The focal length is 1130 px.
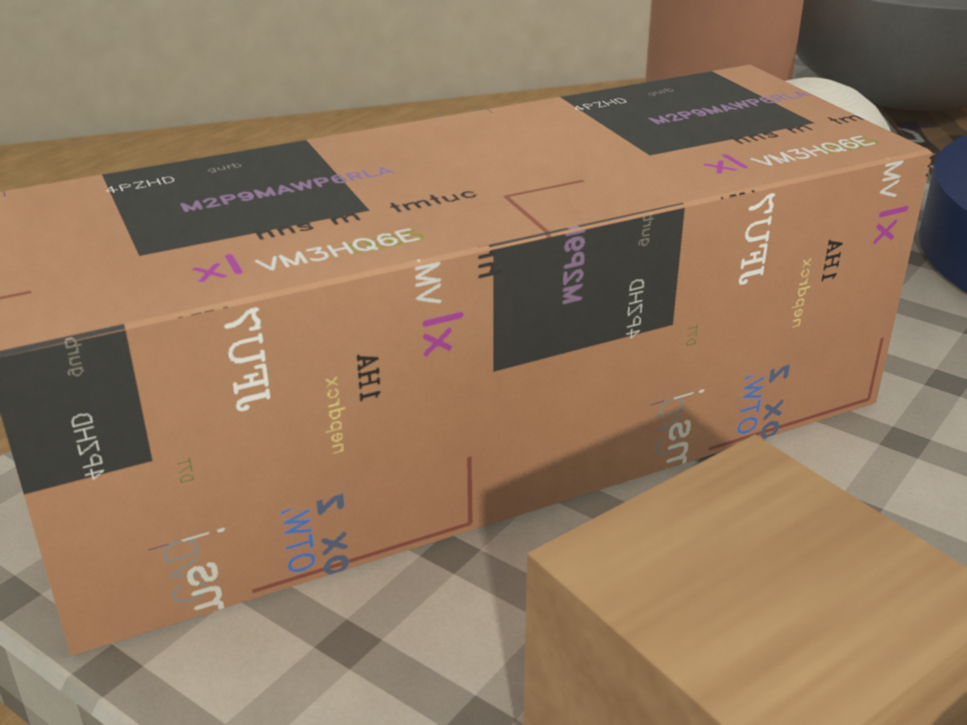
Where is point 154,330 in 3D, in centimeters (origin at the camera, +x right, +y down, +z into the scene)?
(-5.8, -0.6, 19.8)

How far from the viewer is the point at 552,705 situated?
18.6 cm

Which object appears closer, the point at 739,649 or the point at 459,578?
the point at 739,649

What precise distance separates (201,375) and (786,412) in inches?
5.93

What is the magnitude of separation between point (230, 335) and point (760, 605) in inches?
4.08

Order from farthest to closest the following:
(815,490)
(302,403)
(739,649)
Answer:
(302,403) > (815,490) > (739,649)

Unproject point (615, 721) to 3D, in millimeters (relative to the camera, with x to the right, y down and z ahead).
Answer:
(20, 54, 171)

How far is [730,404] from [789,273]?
3.5cm

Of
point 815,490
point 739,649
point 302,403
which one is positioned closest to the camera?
point 739,649

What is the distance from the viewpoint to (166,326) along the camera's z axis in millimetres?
199

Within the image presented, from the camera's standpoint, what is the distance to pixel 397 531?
0.811ft

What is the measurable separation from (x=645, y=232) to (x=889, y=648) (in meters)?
0.10

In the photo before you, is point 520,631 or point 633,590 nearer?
point 633,590

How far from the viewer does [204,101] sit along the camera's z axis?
9.227ft

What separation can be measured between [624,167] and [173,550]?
12.7cm

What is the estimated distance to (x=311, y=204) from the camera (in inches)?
9.32

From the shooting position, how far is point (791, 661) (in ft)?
0.52

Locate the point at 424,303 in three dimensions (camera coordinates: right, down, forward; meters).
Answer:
(-0.012, -0.012, 0.220)

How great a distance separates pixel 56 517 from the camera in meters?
0.21

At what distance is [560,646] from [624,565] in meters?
0.02

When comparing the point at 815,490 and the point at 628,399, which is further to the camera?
the point at 628,399

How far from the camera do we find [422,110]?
2914 millimetres

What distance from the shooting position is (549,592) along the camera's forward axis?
0.571 feet
